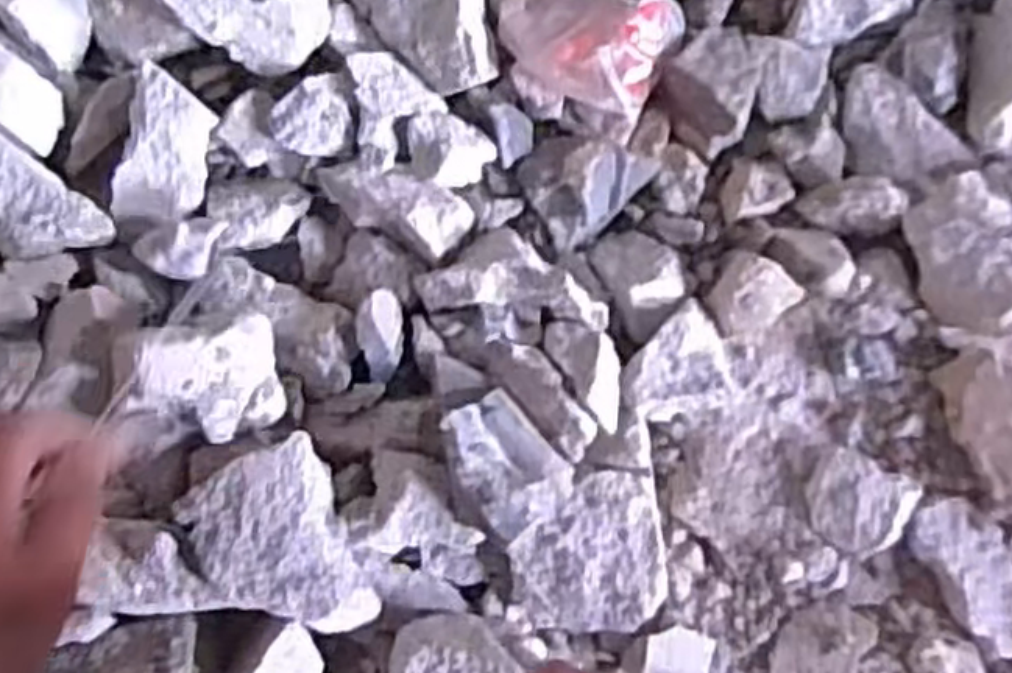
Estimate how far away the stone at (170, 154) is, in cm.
56.5
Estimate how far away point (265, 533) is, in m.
0.49
